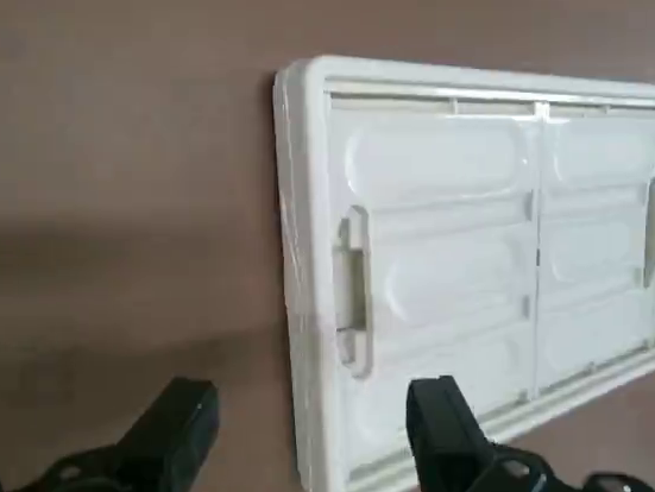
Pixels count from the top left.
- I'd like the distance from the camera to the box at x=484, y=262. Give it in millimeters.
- Roughly 343 millimeters from the viewpoint.
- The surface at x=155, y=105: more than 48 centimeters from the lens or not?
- no
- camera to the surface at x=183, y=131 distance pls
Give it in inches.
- Its depth is about 10.3 inches.
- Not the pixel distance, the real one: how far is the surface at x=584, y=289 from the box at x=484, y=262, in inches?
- My estimate is 5.3 inches.
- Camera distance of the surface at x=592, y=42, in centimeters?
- The camera is 42.0 centimeters from the surface at x=592, y=42.
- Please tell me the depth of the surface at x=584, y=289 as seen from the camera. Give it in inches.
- Somewhere near 16.1 inches.
